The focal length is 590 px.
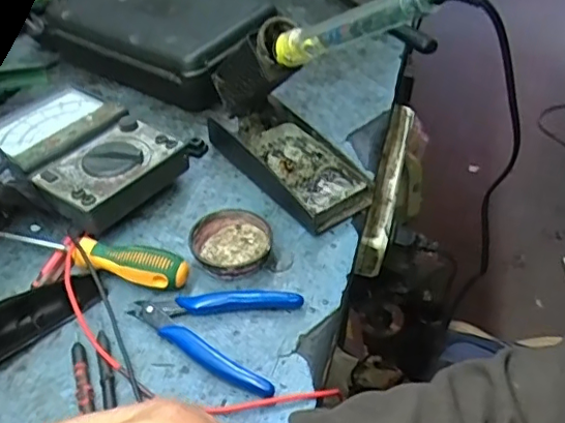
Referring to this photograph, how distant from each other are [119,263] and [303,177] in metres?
0.176

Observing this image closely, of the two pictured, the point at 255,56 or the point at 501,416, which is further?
the point at 255,56

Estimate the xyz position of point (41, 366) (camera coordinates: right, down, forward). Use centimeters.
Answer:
(-16.4, 10.5, 39.8)

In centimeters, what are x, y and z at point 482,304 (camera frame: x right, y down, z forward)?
(49.1, 22.9, 144.6)

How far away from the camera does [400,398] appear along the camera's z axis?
1.061ft

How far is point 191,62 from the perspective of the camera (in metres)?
0.580

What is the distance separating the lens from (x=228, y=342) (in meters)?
0.409

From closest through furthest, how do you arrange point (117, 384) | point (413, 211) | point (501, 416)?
point (501, 416), point (117, 384), point (413, 211)

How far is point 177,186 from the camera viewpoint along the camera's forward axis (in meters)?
0.529

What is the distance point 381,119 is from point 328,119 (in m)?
0.058

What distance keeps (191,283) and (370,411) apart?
192mm

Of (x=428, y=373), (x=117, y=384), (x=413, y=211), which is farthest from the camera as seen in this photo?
(x=413, y=211)

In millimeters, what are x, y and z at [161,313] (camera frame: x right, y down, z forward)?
(-86, 73, 419)

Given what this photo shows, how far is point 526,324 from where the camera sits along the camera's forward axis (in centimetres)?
142.2

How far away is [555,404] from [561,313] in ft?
3.998

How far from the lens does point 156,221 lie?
49.8 centimetres

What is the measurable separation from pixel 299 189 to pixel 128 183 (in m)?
0.144

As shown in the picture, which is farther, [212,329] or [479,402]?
[212,329]

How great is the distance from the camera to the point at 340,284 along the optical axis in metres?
0.445

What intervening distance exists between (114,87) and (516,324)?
1.160 metres

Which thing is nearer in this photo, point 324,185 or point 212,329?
point 212,329

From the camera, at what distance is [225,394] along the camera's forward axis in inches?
14.96

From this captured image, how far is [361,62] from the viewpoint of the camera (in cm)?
69.4
